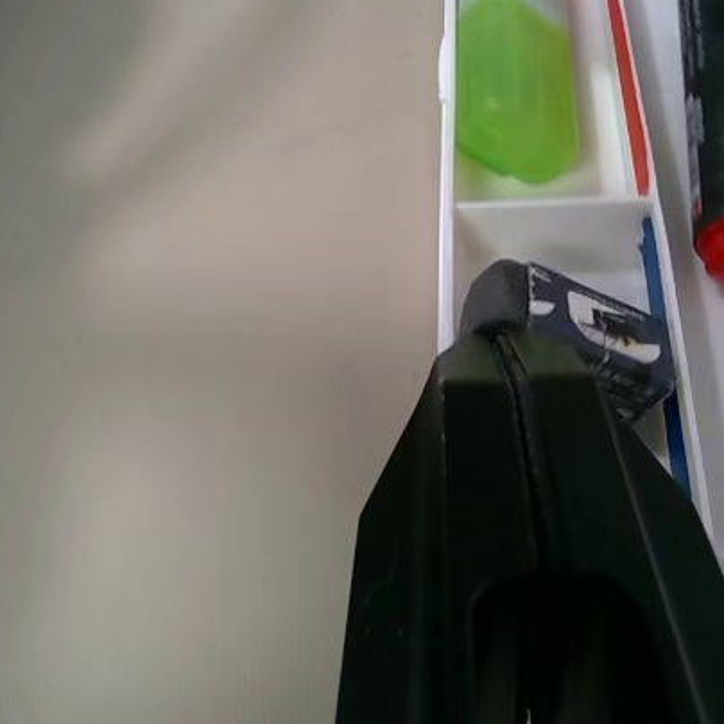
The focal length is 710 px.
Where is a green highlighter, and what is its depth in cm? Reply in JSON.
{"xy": [518, 131], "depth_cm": 13.0}
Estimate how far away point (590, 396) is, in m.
0.072
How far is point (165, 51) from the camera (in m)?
0.184
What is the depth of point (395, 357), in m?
0.130
